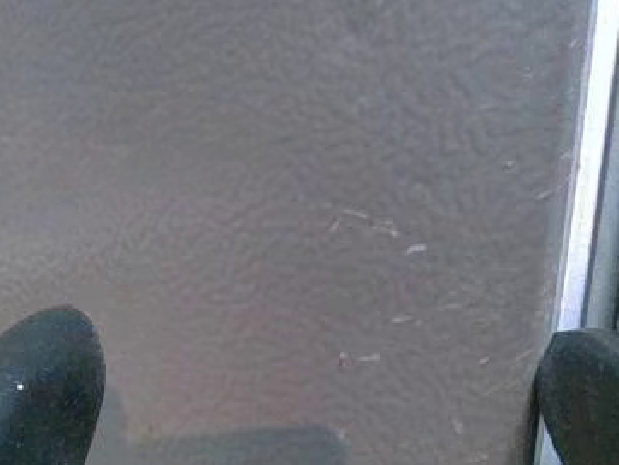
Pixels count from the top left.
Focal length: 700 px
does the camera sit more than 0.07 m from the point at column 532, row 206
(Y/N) Y.
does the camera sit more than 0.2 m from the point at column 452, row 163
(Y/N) N.
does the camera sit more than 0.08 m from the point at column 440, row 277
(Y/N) Y.
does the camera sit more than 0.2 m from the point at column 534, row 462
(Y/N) N.
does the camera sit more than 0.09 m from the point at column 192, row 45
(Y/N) Y.
